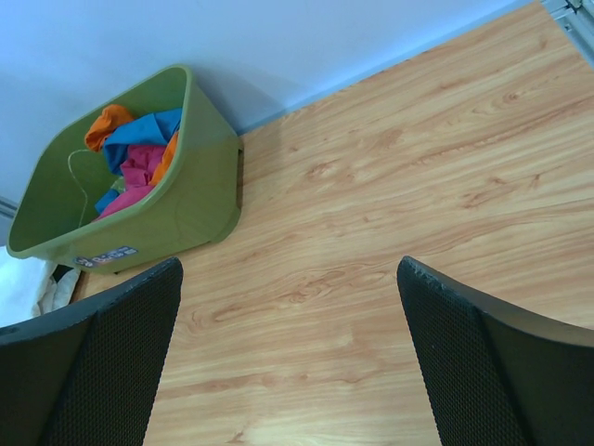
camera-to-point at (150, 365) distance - 11.7 cm
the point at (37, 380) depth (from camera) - 6.6 cm
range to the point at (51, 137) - 70.9 cm
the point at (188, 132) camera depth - 48.4 cm
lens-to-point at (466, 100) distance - 48.4 cm
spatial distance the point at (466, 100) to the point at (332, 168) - 20.4 cm
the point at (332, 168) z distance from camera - 54.5 cm
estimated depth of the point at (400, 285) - 15.4 cm
